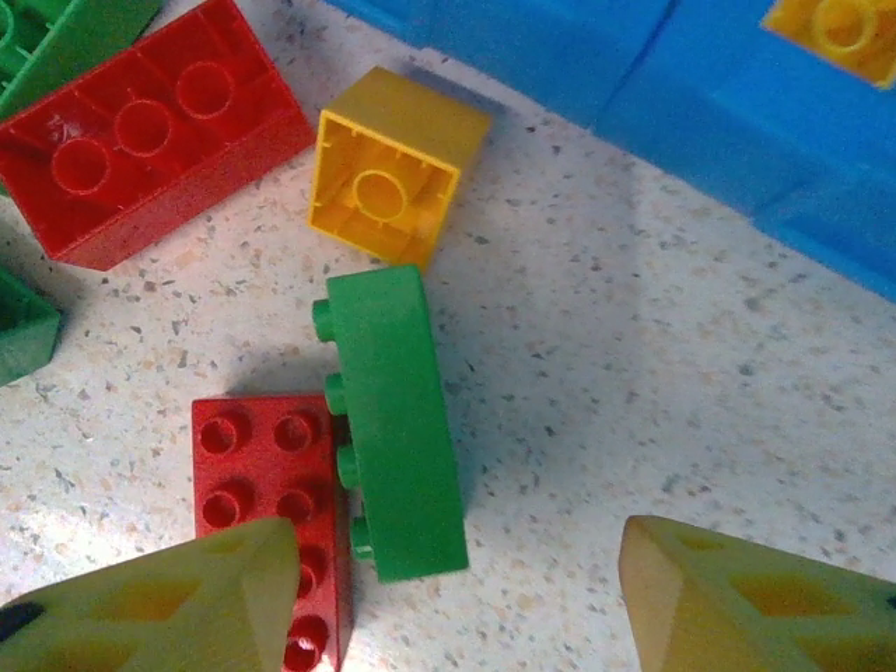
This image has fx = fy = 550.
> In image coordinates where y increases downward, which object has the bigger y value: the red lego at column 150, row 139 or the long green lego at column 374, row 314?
the long green lego
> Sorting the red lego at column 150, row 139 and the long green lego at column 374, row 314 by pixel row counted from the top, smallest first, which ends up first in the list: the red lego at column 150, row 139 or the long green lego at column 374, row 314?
the red lego
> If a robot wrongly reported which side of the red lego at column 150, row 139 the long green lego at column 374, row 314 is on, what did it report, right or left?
left
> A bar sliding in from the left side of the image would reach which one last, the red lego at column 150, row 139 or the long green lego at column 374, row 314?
the long green lego
